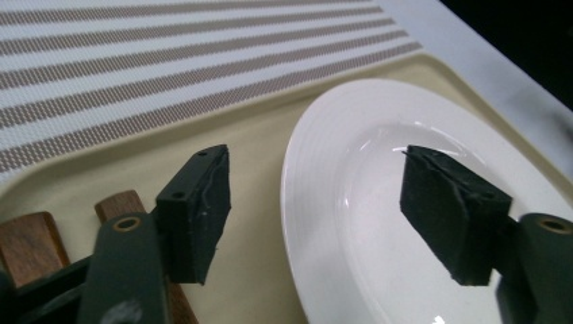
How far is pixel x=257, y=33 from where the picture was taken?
About 9.5 inches from the camera.
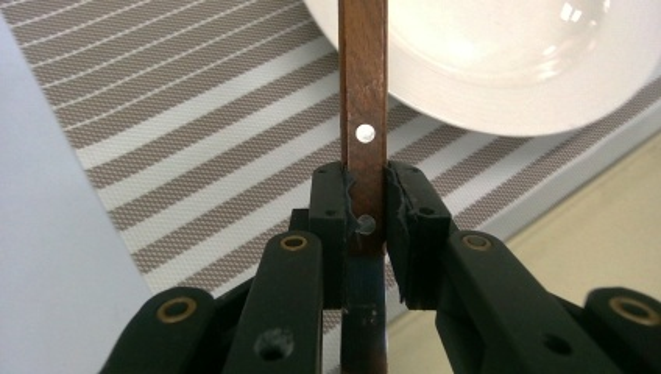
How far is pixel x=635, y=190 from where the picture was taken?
About 7.7 inches from the camera.
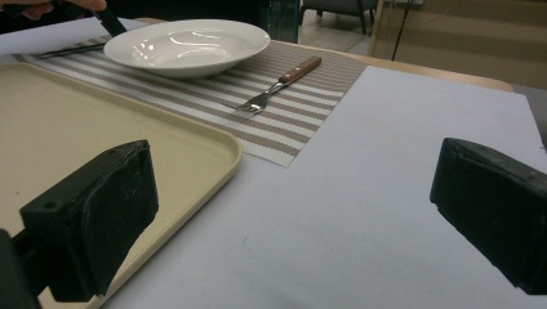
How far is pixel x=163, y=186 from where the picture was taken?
About 8.0 inches from the camera.
